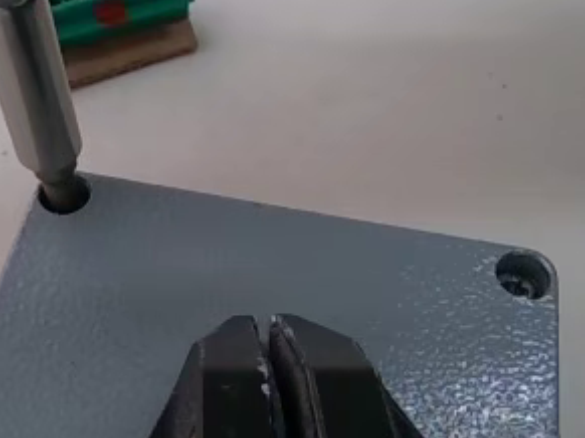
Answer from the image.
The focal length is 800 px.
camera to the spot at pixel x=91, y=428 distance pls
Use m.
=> ~0.097 m.
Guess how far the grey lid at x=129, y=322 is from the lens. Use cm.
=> ~10.6 cm.
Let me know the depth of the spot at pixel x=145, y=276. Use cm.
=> ~11.0 cm.
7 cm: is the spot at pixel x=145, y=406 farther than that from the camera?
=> Yep.
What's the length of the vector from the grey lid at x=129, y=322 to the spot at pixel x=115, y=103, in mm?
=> ~109 mm.
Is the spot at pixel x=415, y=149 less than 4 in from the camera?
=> Nope.
